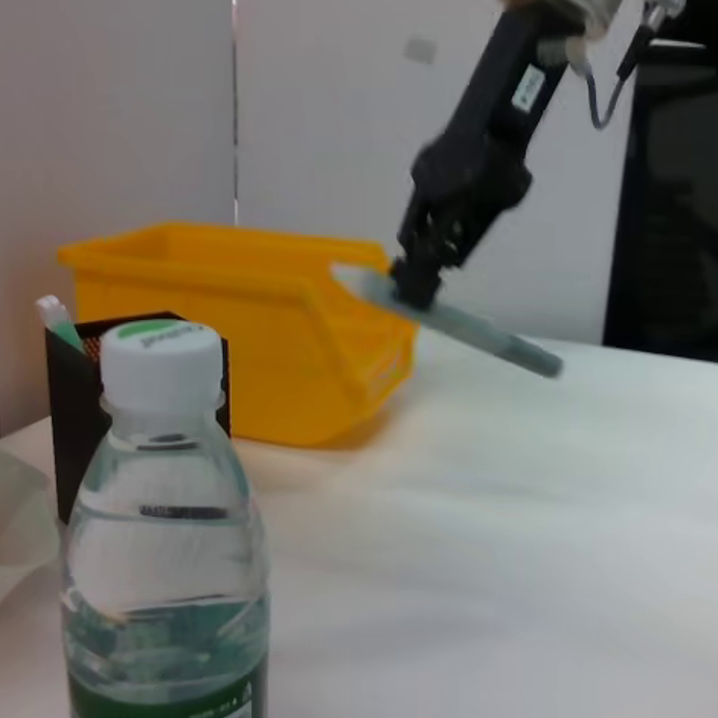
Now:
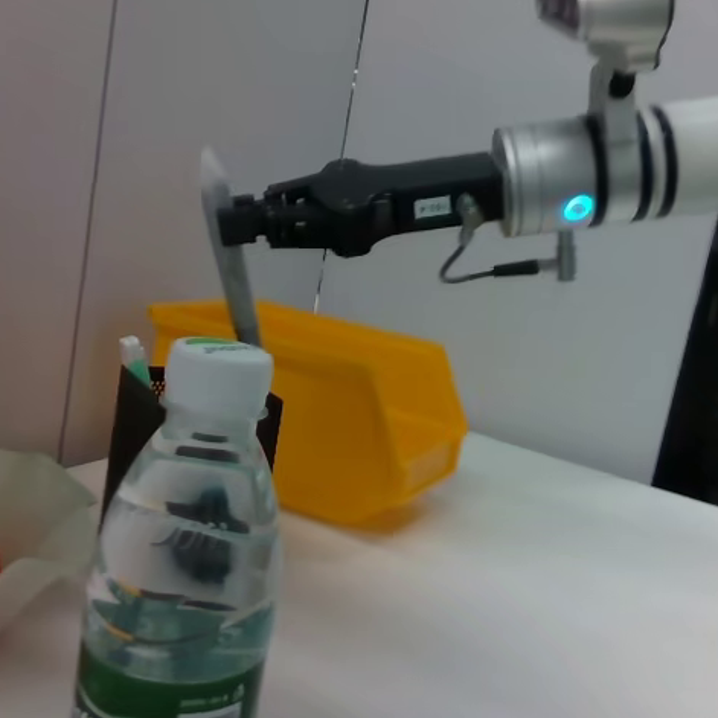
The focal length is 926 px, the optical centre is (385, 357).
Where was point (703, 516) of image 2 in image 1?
[659, 368]
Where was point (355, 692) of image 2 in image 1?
[358, 627]
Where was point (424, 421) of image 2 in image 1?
[373, 325]
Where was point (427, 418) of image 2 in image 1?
[375, 321]
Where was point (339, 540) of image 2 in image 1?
[308, 464]
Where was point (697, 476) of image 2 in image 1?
[636, 316]
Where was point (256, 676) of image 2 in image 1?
[263, 665]
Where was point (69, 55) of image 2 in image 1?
out of view
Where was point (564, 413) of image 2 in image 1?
[508, 286]
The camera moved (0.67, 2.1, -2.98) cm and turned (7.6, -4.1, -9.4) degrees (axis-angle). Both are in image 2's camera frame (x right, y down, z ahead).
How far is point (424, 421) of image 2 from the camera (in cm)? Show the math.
In image 1: (373, 325)
Lens distortion: small
Corrected for the turn = (373, 325) rotated by (-7.6, 4.1, 9.4) degrees = (435, 452)
Parallax in y = 452 − 421 = 31 px
Pixels from centre = 452 − 357 = 95 px
Depth = (focal length × move down − pixels from centre × move ahead) ÷ parallax = (926 × 2.1 − 95 × (-2.98)) ÷ 31 = (1944.6 − (-283.1)) ÷ 31 = 2227.7 ÷ 31 = 71.9 cm
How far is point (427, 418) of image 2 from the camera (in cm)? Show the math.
In image 1: (375, 321)
Lens distortion: small
Corrected for the turn = (375, 321) rotated by (-7.6, 4.1, 9.4) degrees = (437, 448)
Parallax in y = 448 − 418 = 30 px
Pixels from centre = 448 − 357 = 91 px
Depth = (focal length × move down − pixels from centre × move ahead) ÷ parallax = (926 × 2.1 − 91 × (-2.98)) ÷ 30 = (1944.6 − (-271.18)) ÷ 30 = 2215.78 ÷ 30 = 73.9 cm
